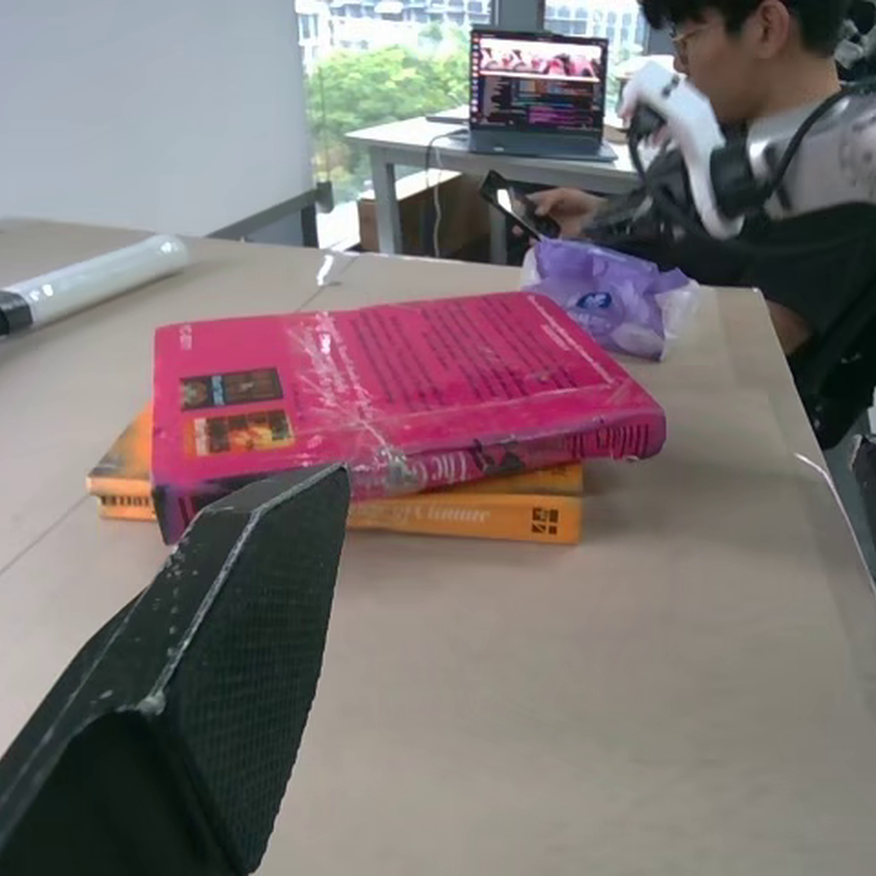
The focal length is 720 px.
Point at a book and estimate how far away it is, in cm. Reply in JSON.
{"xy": [389, 393], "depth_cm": 35.3}
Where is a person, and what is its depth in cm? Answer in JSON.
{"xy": [754, 72], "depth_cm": 80.7}
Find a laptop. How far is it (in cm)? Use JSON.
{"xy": [539, 88], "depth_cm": 126.1}
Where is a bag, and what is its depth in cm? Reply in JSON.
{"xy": [612, 300], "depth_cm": 53.3}
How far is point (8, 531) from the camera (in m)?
0.315
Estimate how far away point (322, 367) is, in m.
0.371
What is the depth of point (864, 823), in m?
0.224
